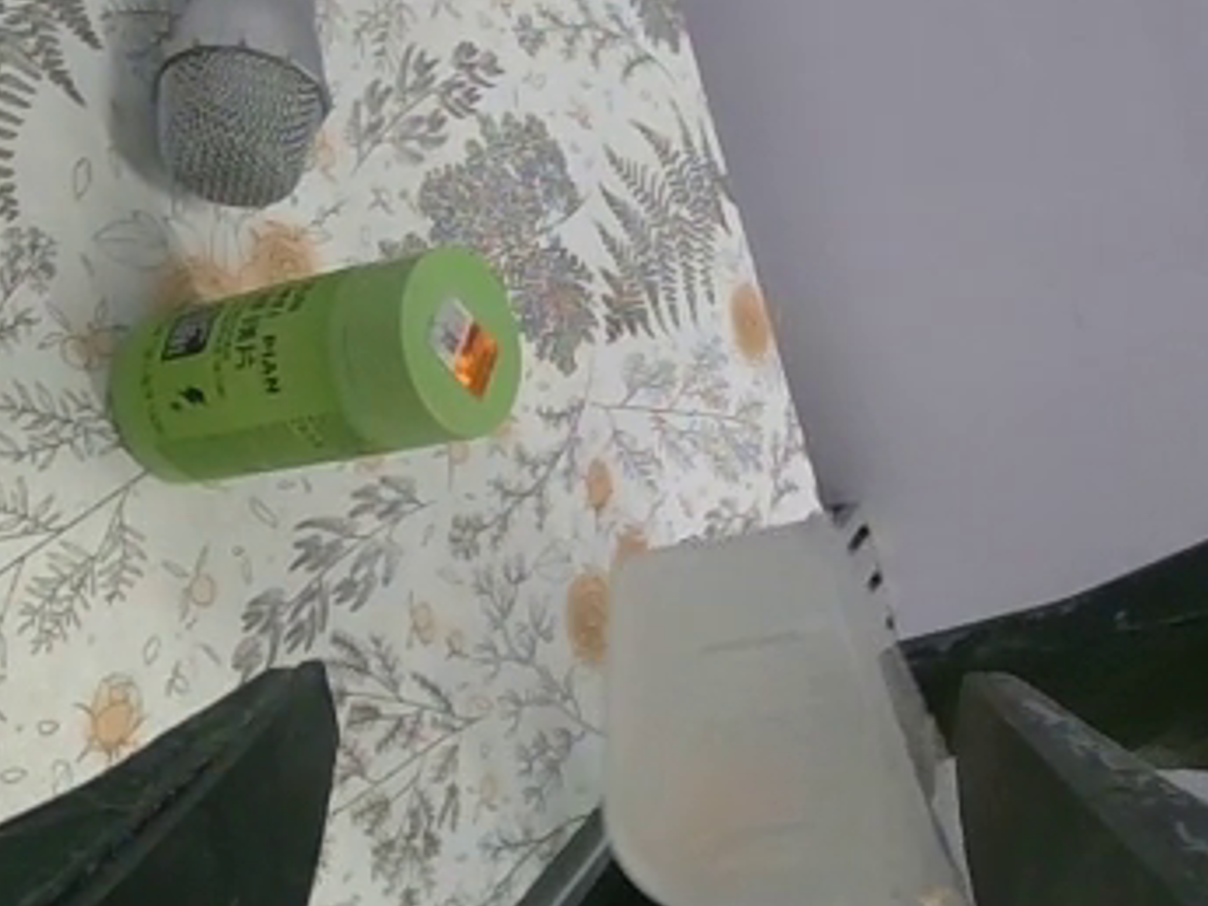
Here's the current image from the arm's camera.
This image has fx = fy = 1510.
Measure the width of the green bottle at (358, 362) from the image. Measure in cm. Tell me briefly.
Edge to edge, the green bottle at (358, 362) spans 4.6 centimeters.
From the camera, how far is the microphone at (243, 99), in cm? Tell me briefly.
The camera sees the microphone at (243, 99) at a depth of 41.9 centimeters.
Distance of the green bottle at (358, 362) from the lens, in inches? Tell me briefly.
In camera coordinates, the green bottle at (358, 362) has a depth of 14.6 inches.
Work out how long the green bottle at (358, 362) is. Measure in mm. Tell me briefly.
The physical length of the green bottle at (358, 362) comes to roughly 115 millimeters.
